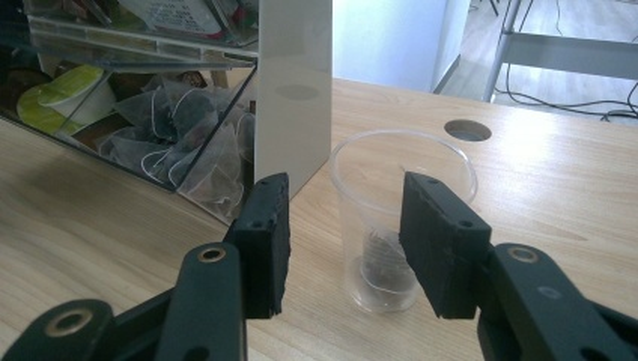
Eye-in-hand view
1. If you measured from the camera, how much farther would the spot at [82, 172] be than the spot at [187, 282] in cm? Digits only.
26.0
2. From the cup at [390, 224], how far is the spot at [82, 172] in cm? Digits only.
32.2
3. How far into the scene is the cup at [390, 224], counting from the camera in cm? Digits only.
14.3
